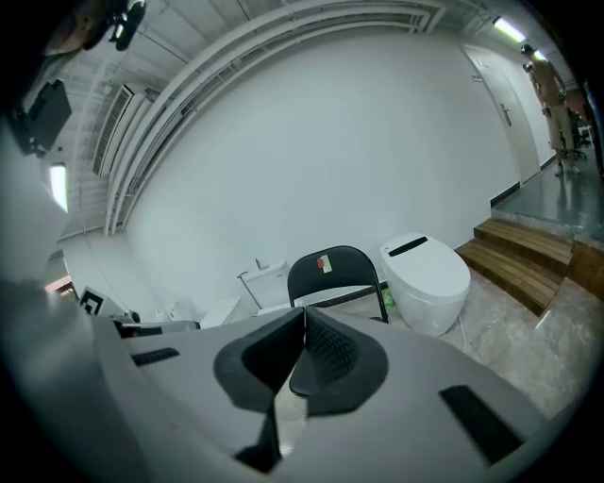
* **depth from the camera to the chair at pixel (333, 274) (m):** 0.646
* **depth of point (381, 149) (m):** 0.967
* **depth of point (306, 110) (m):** 0.982
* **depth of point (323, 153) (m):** 1.064
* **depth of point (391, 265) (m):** 0.818
